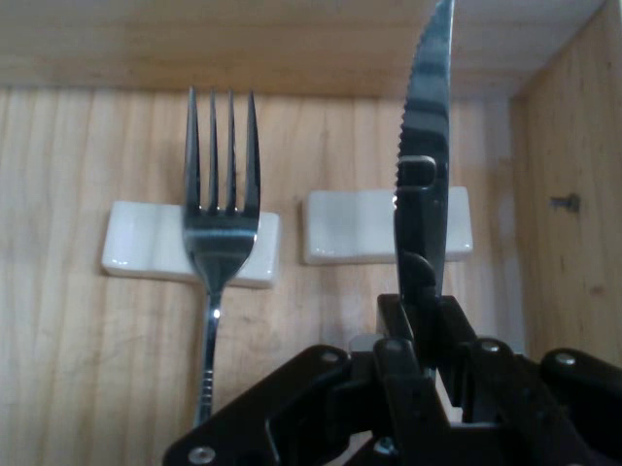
Prompt: ok so pixel 604,186 and pixel 118,89, which one is further away from the camera in this shot
Answer in a sentence.
Response: Pixel 118,89 lies farther out.

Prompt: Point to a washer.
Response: I don't see a washer.

Prompt: Find a fork and give the pixel.
Response: 223,228

Prompt: Point to a knife, then give the depth in centimeters.
Response: 426,184, 17 centimetres

Prompt: Depth reading at pixel 259,357? A rough figure will do. Tell me briefly.
Response: Estimated at 26 centimetres.

